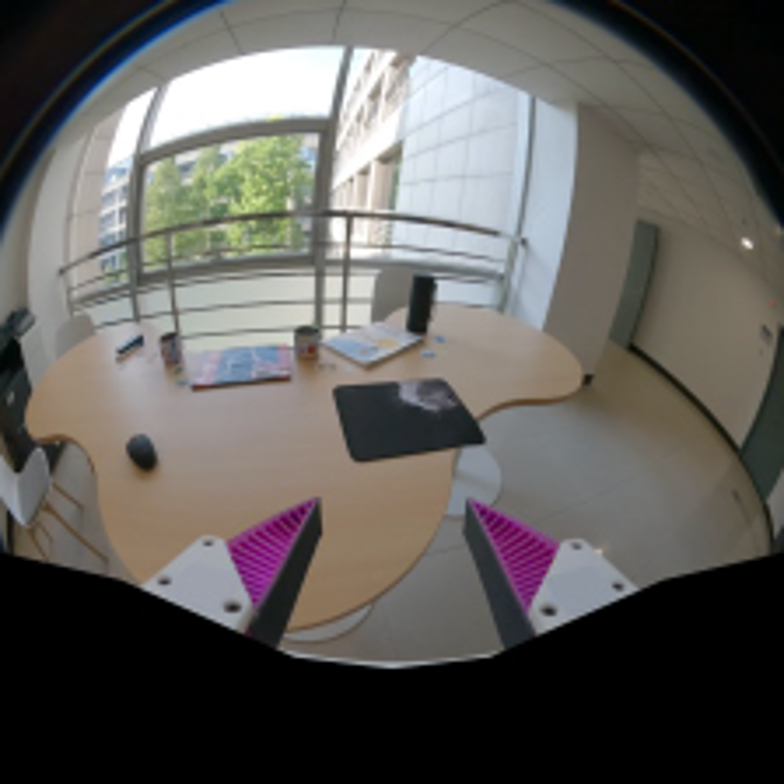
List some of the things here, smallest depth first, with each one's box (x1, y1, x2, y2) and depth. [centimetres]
- black computer mouse: [126, 434, 158, 469], 43.1 cm
- black mouse pad: [332, 378, 486, 462], 66.8 cm
- mug: [161, 332, 182, 368], 70.9 cm
- mug: [294, 326, 322, 360], 79.2 cm
- colorful magazine: [189, 346, 290, 388], 79.6 cm
- colorful magazine: [322, 322, 424, 364], 96.6 cm
- black cylindrical speaker: [406, 273, 438, 336], 99.8 cm
- white chair: [371, 266, 500, 518], 151.9 cm

